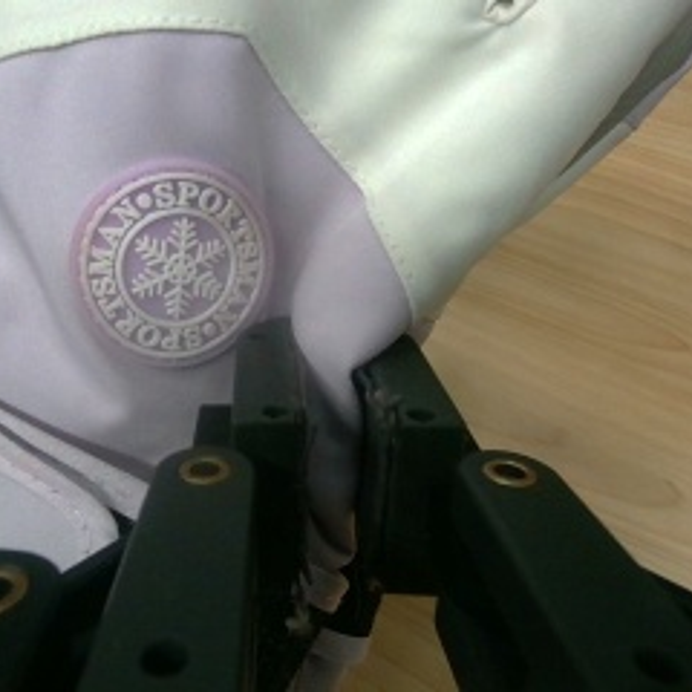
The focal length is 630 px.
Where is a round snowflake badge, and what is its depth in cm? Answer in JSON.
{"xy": [171, 249], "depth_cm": 9.5}
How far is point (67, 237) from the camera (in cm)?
9.4
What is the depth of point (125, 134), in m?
0.090
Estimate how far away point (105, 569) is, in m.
0.067
